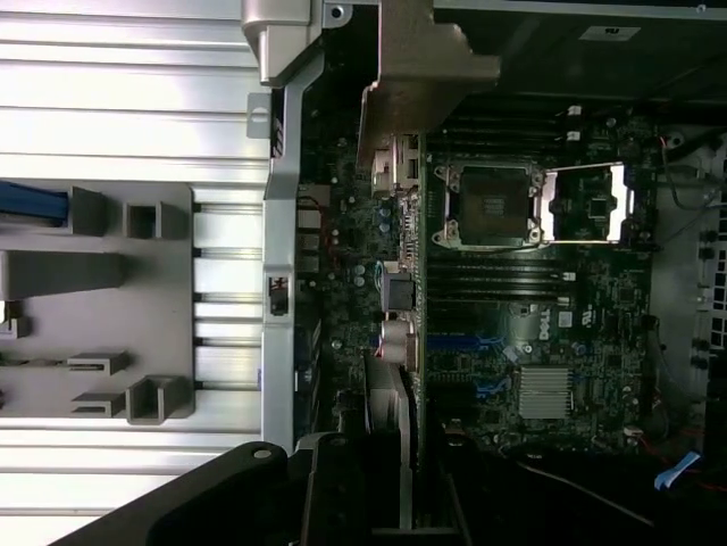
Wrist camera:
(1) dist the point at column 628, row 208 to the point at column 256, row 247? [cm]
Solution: Roughly 29.8 centimetres.
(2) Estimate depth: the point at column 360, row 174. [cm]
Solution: Roughly 37.4 centimetres.
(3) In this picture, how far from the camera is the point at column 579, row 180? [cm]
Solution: Roughly 37.9 centimetres.
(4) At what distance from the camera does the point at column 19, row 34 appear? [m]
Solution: Roughly 0.382 metres.
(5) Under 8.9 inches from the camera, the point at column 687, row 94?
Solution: No.
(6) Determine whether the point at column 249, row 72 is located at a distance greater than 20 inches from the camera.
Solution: No.
